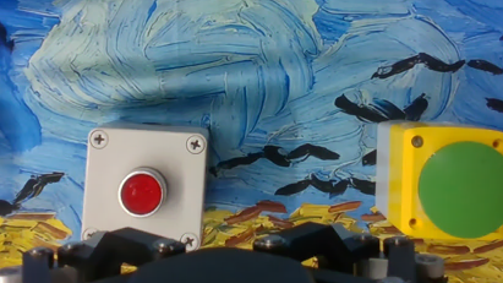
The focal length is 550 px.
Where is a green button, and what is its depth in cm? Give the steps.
Position in the image: (468, 179)
Endpoints: (433, 154), (502, 223)
Size in the image = sqrt((502 - 433)^2 + (223 - 154)^2) = 98 px
True size: about 5.9 cm
Distance = focal length * true size / size in the image = 550 * 5.9 / 98 = 33.1 cm
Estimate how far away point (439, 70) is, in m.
0.424
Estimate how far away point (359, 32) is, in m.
0.425
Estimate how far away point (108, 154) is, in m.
0.340
